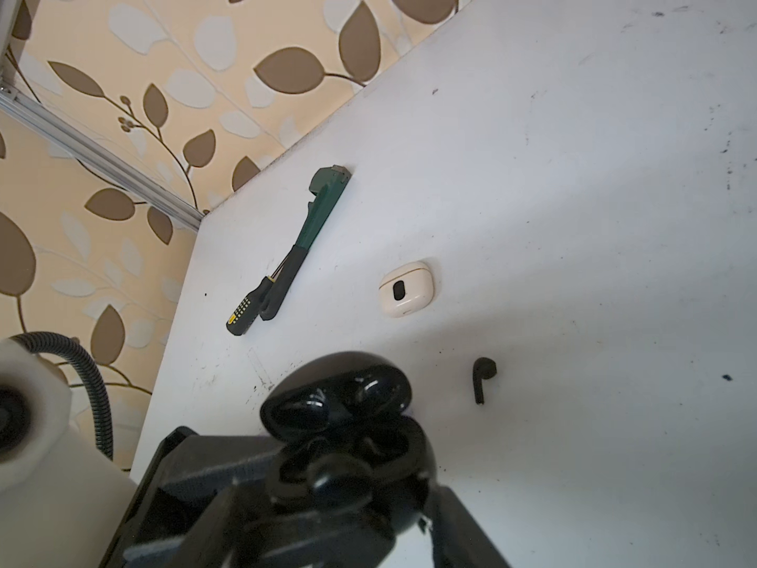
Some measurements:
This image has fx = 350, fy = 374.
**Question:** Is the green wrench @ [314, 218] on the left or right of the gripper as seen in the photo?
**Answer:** left

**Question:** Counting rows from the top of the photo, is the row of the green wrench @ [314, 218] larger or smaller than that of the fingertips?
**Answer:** smaller

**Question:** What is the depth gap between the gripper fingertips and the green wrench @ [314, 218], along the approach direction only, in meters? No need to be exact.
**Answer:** 0.42 m

